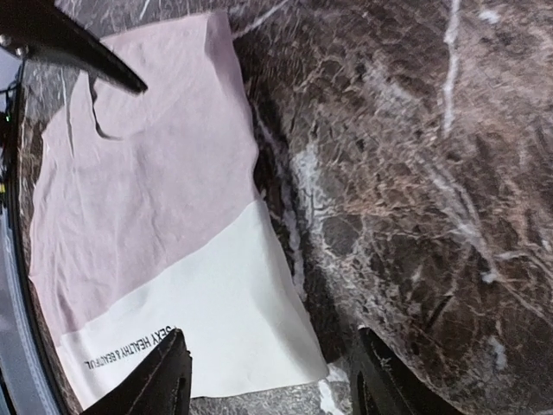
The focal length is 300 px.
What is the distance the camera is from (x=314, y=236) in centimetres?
11.8

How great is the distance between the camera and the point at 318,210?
11.8cm

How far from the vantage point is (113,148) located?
0.193 metres

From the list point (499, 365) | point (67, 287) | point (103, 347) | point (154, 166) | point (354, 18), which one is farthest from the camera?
point (67, 287)

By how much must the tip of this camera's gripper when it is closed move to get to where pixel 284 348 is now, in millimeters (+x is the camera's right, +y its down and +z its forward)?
(7, 8, 23)

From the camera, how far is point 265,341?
12.2 centimetres

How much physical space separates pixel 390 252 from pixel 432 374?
2.09 inches

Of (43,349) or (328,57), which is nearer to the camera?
(328,57)

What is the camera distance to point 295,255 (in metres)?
0.122

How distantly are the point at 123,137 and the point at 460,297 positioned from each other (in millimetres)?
214

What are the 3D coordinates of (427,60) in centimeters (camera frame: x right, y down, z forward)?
(6.5, -6.0, 9.8)

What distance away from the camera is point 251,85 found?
5.42 inches

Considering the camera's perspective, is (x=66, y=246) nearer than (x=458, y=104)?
No

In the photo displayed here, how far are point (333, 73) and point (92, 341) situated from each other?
25.4cm

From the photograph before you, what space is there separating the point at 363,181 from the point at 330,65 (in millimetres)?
54

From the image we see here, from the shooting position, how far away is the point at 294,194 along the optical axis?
0.124 metres

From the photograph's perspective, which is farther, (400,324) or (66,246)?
(66,246)

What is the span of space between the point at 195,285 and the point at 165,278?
23mm

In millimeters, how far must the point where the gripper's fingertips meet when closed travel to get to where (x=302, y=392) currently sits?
40

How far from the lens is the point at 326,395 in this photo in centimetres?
11.0

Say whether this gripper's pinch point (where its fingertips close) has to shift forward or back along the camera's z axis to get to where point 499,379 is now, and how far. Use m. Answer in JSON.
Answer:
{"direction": "back", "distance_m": 0.017}

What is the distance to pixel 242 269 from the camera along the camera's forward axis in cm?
13.2

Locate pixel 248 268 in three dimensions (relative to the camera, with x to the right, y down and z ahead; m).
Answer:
(-0.009, 0.027, 0.131)

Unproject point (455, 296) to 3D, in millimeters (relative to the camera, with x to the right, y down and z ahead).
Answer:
(68, 32, 90)

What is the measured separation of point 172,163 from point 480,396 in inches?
7.38

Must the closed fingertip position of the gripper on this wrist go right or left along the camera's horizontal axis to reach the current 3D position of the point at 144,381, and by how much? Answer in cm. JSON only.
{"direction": "left", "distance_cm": 3.1}

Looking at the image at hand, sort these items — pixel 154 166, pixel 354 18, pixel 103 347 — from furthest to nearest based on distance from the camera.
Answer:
pixel 103 347 → pixel 154 166 → pixel 354 18
